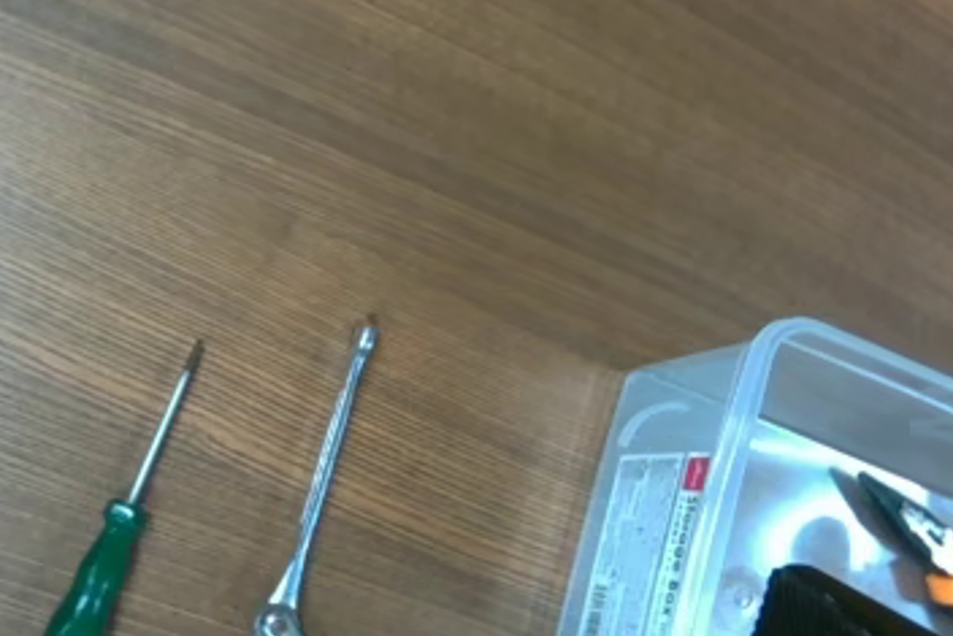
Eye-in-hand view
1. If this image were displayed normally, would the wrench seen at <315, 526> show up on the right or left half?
left
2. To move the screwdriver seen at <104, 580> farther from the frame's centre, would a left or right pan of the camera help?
right
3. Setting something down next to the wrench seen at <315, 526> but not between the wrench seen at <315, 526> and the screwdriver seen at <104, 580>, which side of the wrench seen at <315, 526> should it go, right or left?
right
